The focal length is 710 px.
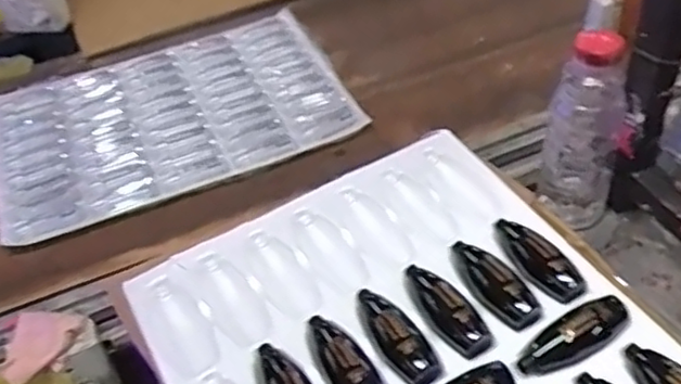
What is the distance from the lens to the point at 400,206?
2.335 ft

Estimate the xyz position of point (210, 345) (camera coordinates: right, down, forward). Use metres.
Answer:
(-0.114, 0.135, 0.621)

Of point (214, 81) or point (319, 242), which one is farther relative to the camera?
point (214, 81)

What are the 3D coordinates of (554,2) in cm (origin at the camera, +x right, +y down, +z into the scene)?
(35.0, -30.9, 115.7)

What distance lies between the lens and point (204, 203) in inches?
34.59

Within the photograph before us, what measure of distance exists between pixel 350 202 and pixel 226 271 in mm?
143

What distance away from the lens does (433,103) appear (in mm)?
958

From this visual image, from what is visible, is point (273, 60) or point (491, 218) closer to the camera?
point (491, 218)

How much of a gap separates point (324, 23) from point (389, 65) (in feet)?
0.520

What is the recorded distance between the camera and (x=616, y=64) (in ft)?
1.962

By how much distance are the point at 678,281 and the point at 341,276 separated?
31.3cm

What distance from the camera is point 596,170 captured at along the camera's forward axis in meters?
0.664

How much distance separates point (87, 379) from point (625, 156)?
0.586 metres

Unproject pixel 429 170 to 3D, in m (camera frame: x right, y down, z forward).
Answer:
(0.094, -0.022, 0.741)

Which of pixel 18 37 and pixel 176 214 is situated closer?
pixel 176 214

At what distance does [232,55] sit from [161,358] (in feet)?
1.891

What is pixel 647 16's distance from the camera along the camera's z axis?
0.581 m

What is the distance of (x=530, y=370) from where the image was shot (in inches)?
22.29

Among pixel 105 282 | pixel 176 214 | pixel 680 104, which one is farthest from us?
pixel 176 214

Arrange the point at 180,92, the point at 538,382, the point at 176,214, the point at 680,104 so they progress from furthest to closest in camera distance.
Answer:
the point at 180,92 > the point at 176,214 > the point at 680,104 > the point at 538,382

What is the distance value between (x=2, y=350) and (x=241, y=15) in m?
0.668

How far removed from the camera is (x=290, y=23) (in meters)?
1.141

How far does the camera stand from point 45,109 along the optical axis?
104.7cm
